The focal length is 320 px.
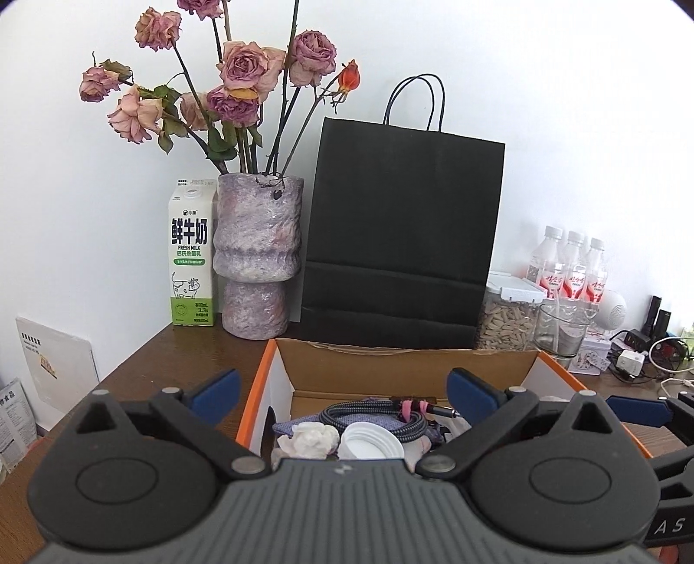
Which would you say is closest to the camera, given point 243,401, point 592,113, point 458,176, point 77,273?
point 243,401

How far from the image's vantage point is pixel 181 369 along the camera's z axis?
1.195ft

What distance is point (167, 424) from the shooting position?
73 mm

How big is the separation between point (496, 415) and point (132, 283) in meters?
0.695

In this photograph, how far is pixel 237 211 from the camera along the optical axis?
0.402 meters

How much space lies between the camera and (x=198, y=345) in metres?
0.428

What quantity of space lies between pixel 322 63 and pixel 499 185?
0.887 feet

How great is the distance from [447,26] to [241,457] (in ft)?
2.119

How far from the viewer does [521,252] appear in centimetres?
52.3

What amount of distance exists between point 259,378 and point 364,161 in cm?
29.8

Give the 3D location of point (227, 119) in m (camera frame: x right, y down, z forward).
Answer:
(-0.134, -0.196, 0.316)

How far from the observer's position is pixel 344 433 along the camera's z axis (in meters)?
0.183

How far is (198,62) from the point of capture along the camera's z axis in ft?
1.448

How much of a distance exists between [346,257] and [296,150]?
8.16 inches

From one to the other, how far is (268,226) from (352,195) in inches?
4.61

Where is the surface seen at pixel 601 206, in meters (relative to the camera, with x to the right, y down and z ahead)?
(0.518, -0.169, 0.484)

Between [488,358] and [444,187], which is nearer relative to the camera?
[488,358]

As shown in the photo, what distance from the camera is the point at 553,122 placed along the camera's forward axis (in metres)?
0.448

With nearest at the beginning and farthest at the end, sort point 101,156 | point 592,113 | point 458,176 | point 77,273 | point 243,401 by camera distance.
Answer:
point 243,401 < point 458,176 < point 592,113 < point 101,156 < point 77,273

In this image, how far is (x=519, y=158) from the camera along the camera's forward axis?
475 mm

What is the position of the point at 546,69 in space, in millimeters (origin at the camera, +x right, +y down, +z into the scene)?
(382, -419, 416)

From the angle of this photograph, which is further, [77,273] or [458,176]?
[77,273]

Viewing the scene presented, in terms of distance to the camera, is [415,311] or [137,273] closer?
[415,311]
